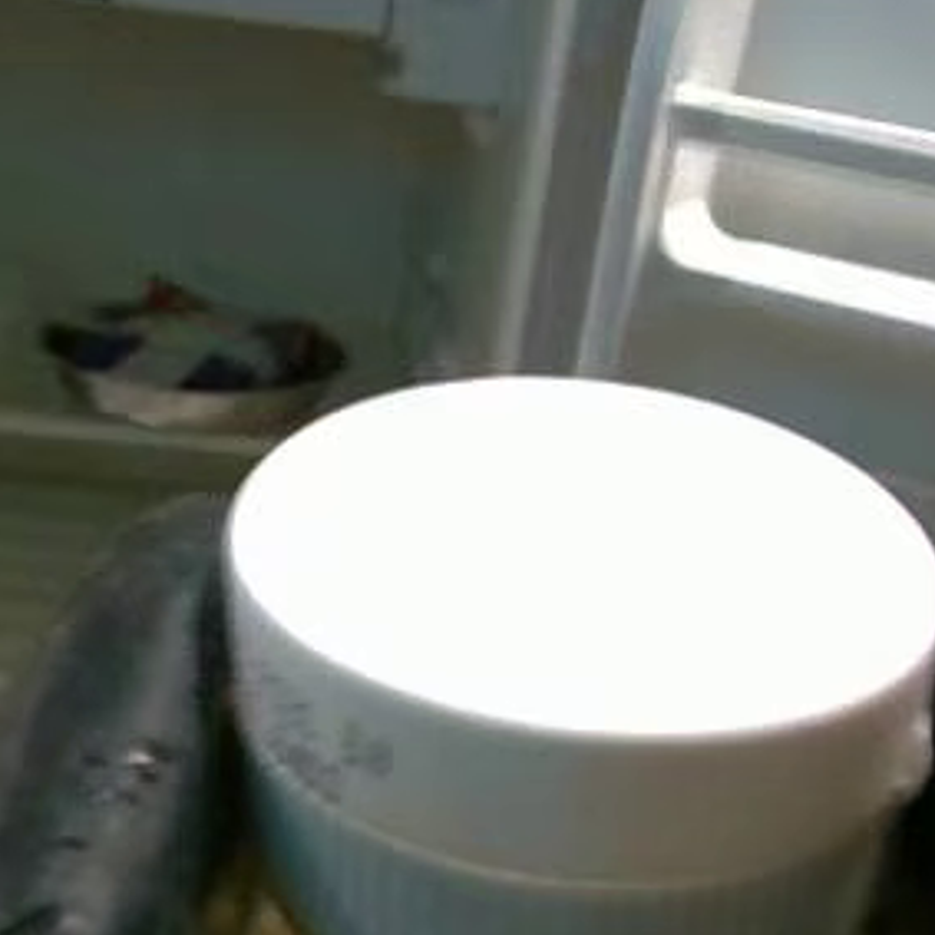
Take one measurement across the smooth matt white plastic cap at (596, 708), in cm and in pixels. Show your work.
Physical size: about 3.4 cm
Opposite edges: (239, 708), (926, 708)
Size in pixels = 926 - 239 = 687 px
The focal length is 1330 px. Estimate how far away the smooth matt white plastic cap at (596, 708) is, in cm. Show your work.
Depth = focal length * physical size / size in pixels = 1330 * 3.4 / 687 = 6.6 cm
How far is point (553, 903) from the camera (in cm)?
6.0
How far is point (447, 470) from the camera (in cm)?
7.6
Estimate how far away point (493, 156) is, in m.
0.572
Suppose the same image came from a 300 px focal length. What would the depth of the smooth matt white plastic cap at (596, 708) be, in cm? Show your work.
Depth = focal length * physical size / size in pixels = 300 * 3.4 / 687 = 1.5 cm
